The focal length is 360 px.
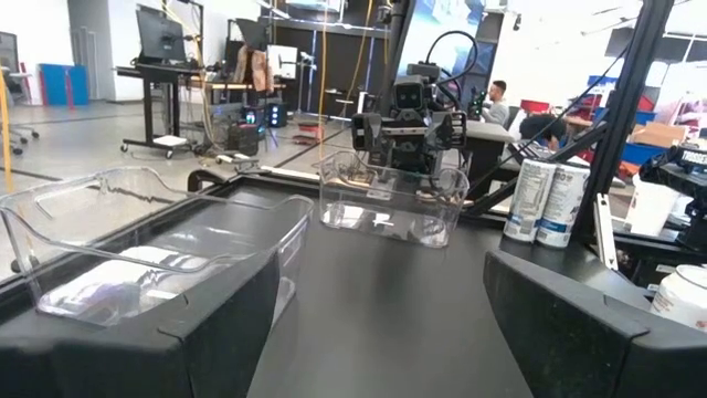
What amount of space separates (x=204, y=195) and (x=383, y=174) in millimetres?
337

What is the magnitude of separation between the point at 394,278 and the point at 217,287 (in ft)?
1.40

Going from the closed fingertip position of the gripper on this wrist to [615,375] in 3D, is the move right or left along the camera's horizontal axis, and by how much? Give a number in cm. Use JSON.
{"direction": "right", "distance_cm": 3.4}

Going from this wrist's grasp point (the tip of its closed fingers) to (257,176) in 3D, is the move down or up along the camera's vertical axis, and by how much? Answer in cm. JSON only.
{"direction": "up", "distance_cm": 7.9}

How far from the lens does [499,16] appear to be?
3.88 meters

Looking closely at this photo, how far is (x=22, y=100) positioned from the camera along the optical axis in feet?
13.32

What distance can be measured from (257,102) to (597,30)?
3774mm

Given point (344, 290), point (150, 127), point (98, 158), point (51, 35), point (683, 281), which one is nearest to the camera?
point (683, 281)

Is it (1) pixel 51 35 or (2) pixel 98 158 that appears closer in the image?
(2) pixel 98 158

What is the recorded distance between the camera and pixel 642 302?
493mm

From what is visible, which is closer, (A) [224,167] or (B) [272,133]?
(A) [224,167]

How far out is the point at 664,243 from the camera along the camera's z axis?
0.71m

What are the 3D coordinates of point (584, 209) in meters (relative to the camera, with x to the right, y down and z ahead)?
(0.449, 0.014, 0.698)

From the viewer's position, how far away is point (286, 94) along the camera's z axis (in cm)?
455.4

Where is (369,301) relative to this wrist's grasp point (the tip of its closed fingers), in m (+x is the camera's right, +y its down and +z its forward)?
(0.005, 0.099, 0.319)

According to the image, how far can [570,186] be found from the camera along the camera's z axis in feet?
2.05

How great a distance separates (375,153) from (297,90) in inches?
166.64

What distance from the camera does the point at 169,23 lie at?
3.36 metres

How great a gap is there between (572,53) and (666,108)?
1.17 m

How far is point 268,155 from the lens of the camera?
12.658 ft

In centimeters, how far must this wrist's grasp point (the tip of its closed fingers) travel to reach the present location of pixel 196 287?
5.6

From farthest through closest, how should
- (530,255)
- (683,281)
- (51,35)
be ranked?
(51,35)
(530,255)
(683,281)

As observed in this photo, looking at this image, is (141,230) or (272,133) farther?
(272,133)

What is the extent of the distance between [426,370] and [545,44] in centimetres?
447.2

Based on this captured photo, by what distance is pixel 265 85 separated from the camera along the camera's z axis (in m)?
4.03

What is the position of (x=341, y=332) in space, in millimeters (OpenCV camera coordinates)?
(-15, 133, 368)

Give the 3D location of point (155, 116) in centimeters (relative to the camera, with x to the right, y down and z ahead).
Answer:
(-218.6, -93.2, 385.7)
